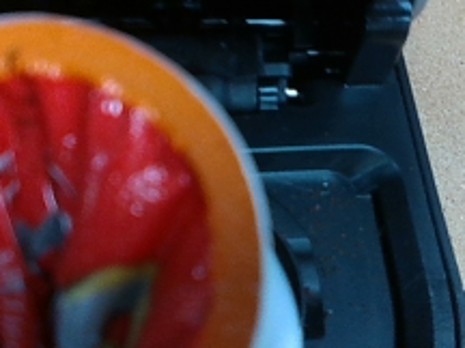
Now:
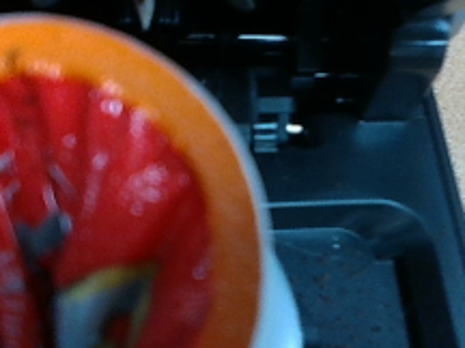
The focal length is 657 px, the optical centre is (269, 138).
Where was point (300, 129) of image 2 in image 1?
[296, 94]
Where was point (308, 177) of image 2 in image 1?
[303, 128]
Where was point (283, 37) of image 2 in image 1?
[281, 20]
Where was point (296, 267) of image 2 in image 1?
[293, 199]
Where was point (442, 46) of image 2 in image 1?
[407, 21]
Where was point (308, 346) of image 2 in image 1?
[304, 254]
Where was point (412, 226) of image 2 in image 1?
[385, 166]
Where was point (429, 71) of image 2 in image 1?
[397, 41]
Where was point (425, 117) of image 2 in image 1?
[396, 81]
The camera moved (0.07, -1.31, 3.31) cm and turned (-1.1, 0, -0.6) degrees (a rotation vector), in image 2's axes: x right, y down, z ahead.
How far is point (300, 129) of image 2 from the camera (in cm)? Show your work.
Match in image 1: (296, 94)
Lens distortion: small
With the camera's turn undone = (296, 94) rotated by (1.1, 0, 0.6) degrees = (297, 82)
Parallax in y = 82 - 129 = -47 px
Pixels from centre = 82 - 138 = -56 px
Depth = (focal length × move down - pixels from centre × move ahead) / parallax = (657 × (-1.31) - (-56) × 3.31) / (-47) = (-860.67 - (-185.36)) / (-47) = -675.31 / (-47) = 14.4 cm
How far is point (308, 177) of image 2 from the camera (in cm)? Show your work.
Match in image 1: (303, 128)
Lens distortion: small
With the camera's turn undone = (303, 128) rotated by (1.1, 0, 0.6) degrees = (303, 116)
Parallax in y = 116 - 177 = -61 px
Pixels from centre = 116 - 138 = -22 px
Depth = (focal length × move down - pixels from centre × move ahead) / parallax = (657 × (-1.31) - (-22) × 3.31) / (-61) = (-860.67 - (-72.82)) / (-61) = -787.85 / (-61) = 12.9 cm
